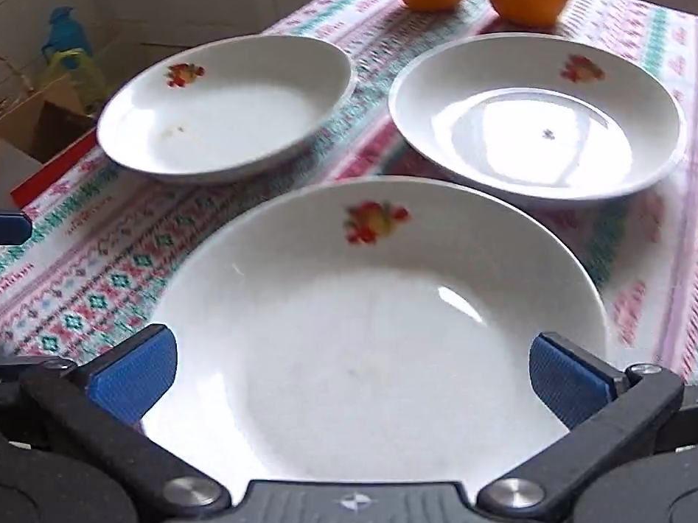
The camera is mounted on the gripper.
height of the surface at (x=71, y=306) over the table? 0.0 cm
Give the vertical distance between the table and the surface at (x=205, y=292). 2.3 cm
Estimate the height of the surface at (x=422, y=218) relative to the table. 2.0 cm
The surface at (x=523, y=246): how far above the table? 2.7 cm
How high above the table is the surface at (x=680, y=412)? 11.7 cm
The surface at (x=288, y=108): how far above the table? 0.0 cm
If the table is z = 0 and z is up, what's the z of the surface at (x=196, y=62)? 2.5 cm
